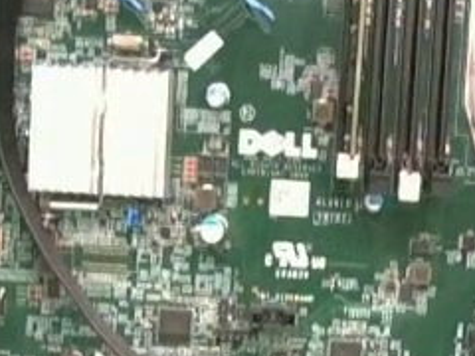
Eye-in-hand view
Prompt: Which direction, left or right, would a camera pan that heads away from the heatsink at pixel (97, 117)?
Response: Right.

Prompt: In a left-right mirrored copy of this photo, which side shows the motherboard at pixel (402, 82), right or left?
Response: Left.

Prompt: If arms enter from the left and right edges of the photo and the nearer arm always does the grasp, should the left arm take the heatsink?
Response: Yes.

